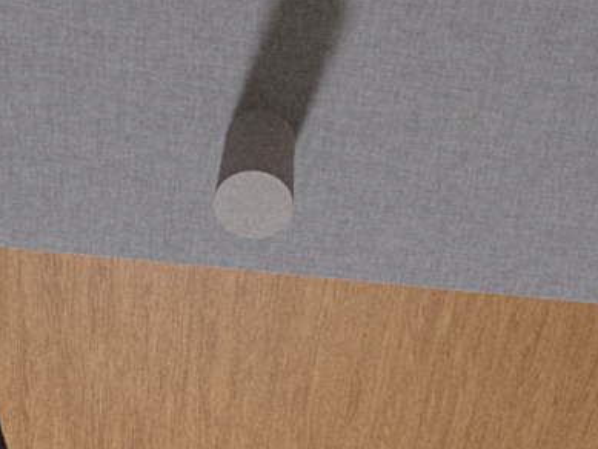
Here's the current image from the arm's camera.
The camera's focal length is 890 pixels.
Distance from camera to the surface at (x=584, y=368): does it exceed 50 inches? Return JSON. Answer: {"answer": true}
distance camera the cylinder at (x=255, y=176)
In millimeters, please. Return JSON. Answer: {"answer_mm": 351}
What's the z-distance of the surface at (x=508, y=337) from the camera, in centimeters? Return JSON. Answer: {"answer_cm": 150.7}
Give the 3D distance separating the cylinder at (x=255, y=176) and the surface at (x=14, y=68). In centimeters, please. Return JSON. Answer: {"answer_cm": 12.2}
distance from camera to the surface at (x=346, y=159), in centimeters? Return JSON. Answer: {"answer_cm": 41.1}
